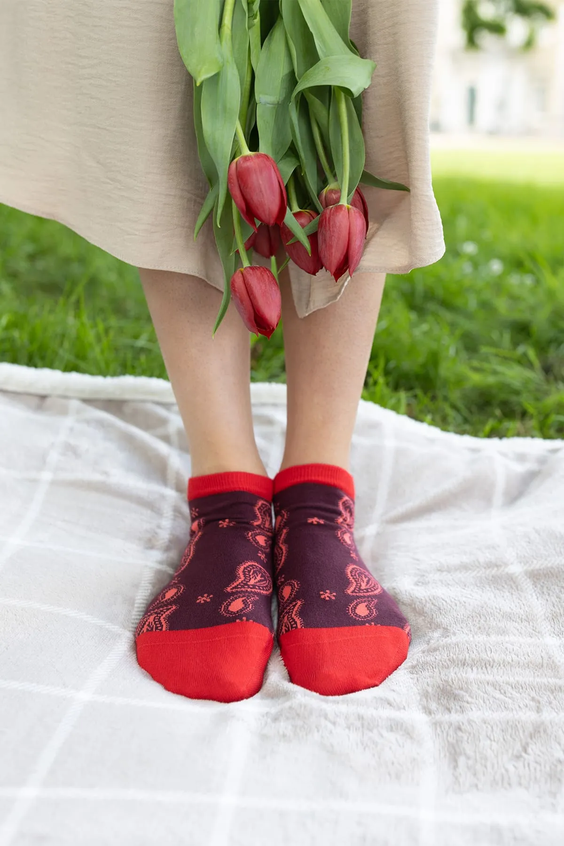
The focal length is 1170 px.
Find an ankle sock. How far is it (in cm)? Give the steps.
Location: (329, 588)
Opposite edges: (300, 465), (353, 691)
Size in the image = sqrt((353 - 300)^2 + (691 - 465)^2) = 232 px
Actual size: about 17.4 cm
Distance = focal length * actual size / size in the image = 1170 * 17.4 / 232 = 87.8 cm
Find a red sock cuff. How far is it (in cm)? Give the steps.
Location: (230, 485)
Opposite edges: (188, 485), (271, 484)
Size in the image = sqrt((271 - 188)^2 + (485 - 484)^2) = 83 px
Actual size: about 6.8 cm
Distance = focal length * actual size / size in the image = 1170 * 6.8 / 83 = 95.9 cm
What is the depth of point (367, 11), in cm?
84.6
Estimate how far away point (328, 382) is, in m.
0.958
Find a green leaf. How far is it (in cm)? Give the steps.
Location: (222, 117)
Opposite edges: (218, 222), (227, 41)
Size in the image = sqrt((227 - 218)^2 + (222 - 41)^2) = 181 px
Actual size: about 12.2 cm
Distance = focal length * actual size / size in the image = 1170 * 12.2 / 181 = 78.9 cm
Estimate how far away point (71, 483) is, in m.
1.042
